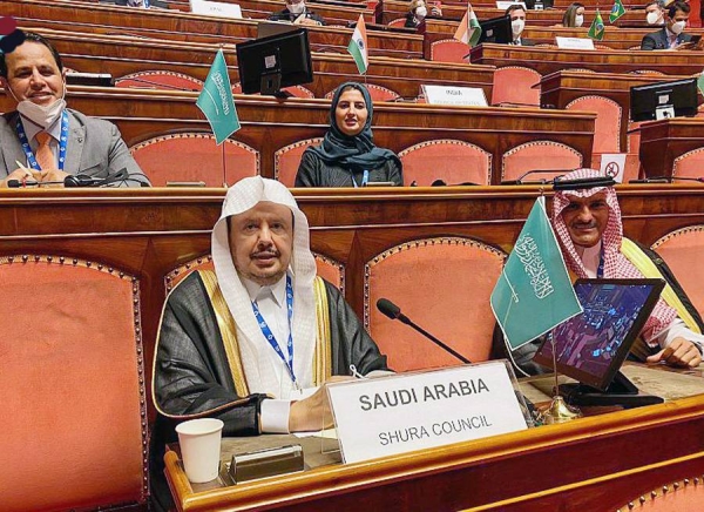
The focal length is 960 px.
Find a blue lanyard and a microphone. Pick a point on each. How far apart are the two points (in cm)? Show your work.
Blue lanyard: pixel (271, 334), depth ~ 188.7 cm
Microphone: pixel (407, 321), depth ~ 175.0 cm
Offset across the image ~ 26.2 cm
Depth offset = 188.7 - 175.0 = 13.7 cm
Straight-line distance = sqrt(offset across the image**2 + depth offset**2) = sqrt(26.2**2 + 13.7**2) = 29.6 cm
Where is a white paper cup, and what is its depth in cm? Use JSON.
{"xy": [201, 448], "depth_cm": 137.6}
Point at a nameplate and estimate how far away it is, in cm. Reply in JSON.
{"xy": [424, 410], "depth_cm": 144.0}
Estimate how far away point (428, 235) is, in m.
2.238
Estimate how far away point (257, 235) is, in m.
1.909
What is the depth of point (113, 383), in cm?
187.2
